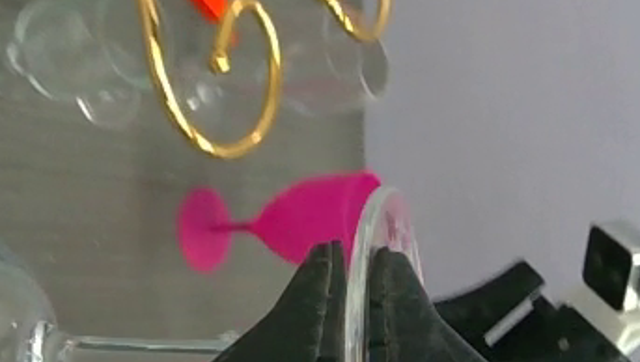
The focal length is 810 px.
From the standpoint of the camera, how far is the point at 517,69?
3.218 feet

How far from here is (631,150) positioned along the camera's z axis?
0.90m

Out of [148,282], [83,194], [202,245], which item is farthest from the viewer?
[202,245]

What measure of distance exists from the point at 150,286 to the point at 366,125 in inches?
18.73

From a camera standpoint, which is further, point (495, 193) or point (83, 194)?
point (495, 193)

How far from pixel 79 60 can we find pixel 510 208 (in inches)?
23.74

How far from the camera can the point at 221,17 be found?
0.75 m

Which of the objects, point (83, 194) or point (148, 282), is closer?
point (83, 194)

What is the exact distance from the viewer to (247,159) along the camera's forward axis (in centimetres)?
80.4

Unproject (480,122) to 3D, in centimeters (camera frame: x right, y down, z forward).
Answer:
(20.2, -7.4, 99.7)

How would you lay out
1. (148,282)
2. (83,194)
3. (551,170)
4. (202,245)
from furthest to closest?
(551,170) → (202,245) → (148,282) → (83,194)

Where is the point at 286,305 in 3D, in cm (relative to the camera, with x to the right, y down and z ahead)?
(-0.4, 1.6, 10.6)

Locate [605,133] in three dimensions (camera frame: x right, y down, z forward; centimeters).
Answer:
(33.3, -5.6, 92.0)

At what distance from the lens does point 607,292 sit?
0.46 metres

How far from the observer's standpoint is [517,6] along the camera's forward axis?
3.249 ft

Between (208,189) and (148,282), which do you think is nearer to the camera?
(148,282)

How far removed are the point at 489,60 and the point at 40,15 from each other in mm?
626

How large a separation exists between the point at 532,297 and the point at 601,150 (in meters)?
0.50

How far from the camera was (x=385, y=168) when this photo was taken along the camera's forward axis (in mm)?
1054

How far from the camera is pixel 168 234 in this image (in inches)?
27.37

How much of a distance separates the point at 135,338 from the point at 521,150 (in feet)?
1.73

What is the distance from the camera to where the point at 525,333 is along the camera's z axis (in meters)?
0.46

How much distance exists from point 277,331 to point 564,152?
0.90 m
